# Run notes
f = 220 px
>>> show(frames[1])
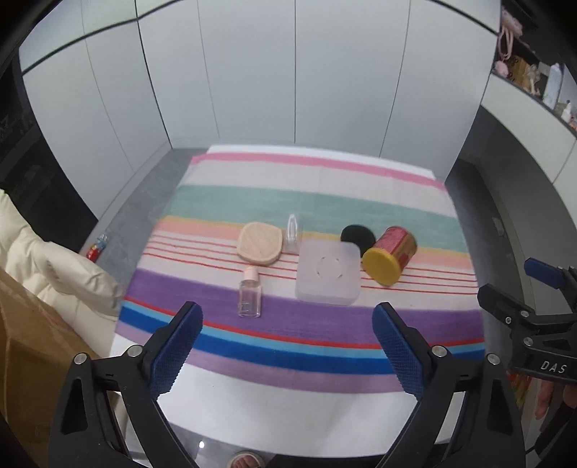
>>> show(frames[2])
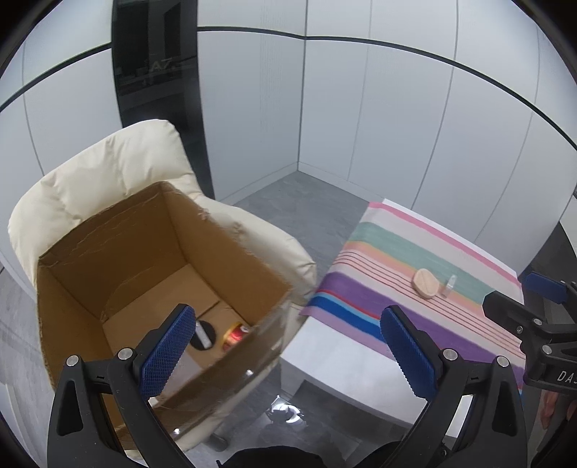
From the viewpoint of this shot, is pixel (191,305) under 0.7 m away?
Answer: Yes
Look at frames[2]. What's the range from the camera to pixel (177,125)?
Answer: I'd say 0.779 m.
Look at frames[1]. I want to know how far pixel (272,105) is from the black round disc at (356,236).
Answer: Estimated: 0.970 m.
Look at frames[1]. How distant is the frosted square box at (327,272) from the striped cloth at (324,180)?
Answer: Straight line: 0.205 m.
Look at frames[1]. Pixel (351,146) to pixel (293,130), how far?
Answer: approx 0.317 m
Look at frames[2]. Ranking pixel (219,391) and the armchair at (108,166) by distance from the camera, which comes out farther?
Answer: Looks like the armchair at (108,166).
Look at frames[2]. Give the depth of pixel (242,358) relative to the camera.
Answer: It's 0.193 m away.
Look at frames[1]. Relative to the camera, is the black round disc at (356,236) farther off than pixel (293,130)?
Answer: No
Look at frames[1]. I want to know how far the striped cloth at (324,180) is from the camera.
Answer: Roughly 0.400 m from the viewpoint.
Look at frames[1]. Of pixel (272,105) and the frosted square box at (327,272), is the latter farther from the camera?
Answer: No
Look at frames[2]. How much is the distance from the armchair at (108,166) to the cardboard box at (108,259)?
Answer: Approximately 0.236 m.
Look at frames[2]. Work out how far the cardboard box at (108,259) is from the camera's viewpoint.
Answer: Depth: 0.305 m.
